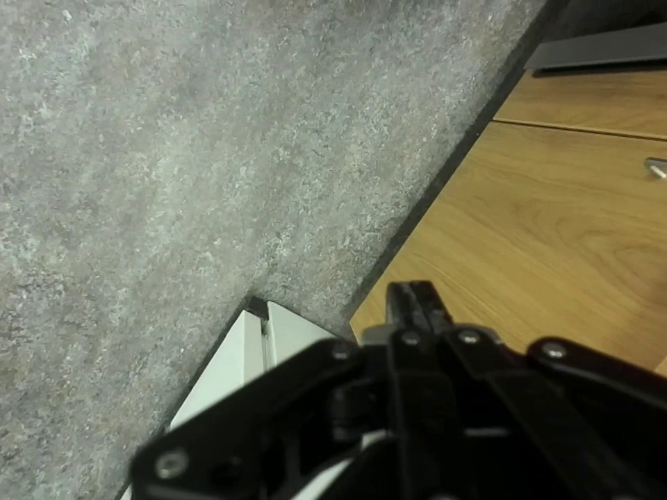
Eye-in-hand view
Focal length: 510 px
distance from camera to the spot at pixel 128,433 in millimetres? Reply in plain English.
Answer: The distance from the camera to the spot at pixel 128,433 is 1121 mm.
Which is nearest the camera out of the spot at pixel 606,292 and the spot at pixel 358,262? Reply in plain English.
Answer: In this photo, of the spot at pixel 606,292 and the spot at pixel 358,262, the one closer to the camera is the spot at pixel 606,292.
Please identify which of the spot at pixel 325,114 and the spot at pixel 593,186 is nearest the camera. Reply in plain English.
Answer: Looking at the spot at pixel 325,114 and the spot at pixel 593,186, the camera sits closer to the spot at pixel 593,186.
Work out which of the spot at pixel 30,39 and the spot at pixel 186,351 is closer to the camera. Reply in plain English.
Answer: Of the spot at pixel 30,39 and the spot at pixel 186,351, nearest the camera position is the spot at pixel 30,39.
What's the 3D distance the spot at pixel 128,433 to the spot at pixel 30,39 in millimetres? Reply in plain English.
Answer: distance from the spot at pixel 128,433 to the spot at pixel 30,39 is roughly 821 mm
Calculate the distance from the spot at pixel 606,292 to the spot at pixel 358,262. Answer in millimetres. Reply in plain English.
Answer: The straight-line distance between the spot at pixel 606,292 and the spot at pixel 358,262 is 619 mm.
